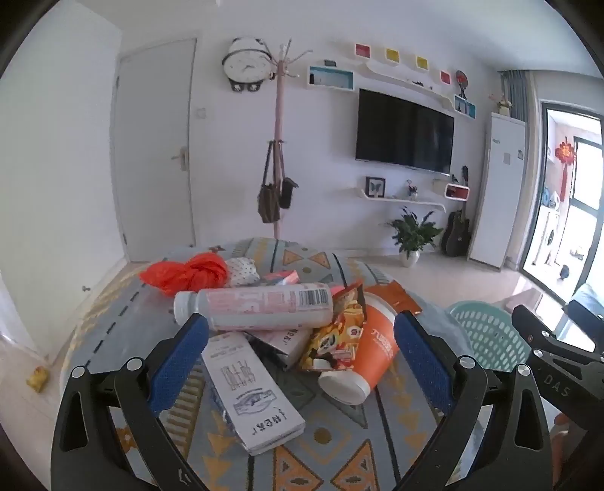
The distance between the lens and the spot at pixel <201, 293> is 22.9 cm.
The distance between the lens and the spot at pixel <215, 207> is 186.7 cm.
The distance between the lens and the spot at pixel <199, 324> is 9.6 cm.
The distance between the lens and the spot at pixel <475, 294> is 159.3 cm.
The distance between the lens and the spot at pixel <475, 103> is 164.5 cm.
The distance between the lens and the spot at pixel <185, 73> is 133.8 cm.
